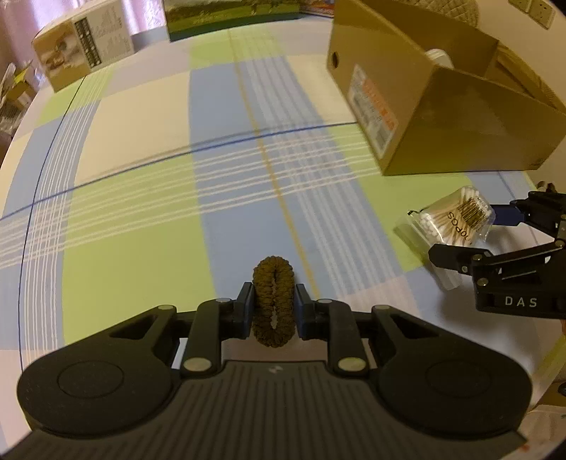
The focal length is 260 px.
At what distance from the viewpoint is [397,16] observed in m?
0.251

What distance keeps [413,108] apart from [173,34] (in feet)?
1.450

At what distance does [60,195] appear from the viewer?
22.3 cm

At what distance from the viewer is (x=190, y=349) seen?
0.067m

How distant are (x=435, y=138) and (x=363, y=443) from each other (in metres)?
0.234

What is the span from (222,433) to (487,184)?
1.147 ft

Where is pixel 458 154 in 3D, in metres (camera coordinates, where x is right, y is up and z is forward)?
(0.187, 0.073, 0.215)

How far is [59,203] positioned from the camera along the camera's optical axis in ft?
0.716

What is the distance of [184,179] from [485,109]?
28.4 cm

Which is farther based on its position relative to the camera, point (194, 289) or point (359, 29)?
point (359, 29)

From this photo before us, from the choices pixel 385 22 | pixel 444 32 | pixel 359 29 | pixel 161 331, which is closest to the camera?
pixel 161 331

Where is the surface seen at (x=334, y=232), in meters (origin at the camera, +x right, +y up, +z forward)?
(0.048, -0.006, 0.211)

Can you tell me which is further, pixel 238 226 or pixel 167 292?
pixel 238 226

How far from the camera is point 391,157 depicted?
218mm

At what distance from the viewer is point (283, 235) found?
0.210m

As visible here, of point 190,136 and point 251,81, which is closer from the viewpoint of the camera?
point 190,136

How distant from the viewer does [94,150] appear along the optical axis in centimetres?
25.3

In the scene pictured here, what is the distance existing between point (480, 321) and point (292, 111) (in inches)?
11.43

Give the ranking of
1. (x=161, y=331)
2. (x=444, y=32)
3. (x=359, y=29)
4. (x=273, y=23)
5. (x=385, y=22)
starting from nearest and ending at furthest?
1. (x=161, y=331)
2. (x=385, y=22)
3. (x=359, y=29)
4. (x=444, y=32)
5. (x=273, y=23)

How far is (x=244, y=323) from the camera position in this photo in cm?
10.2

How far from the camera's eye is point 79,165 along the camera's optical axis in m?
0.243

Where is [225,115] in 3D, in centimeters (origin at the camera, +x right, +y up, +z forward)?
(-5.6, 12.3, 27.6)

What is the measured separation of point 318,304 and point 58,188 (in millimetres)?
306
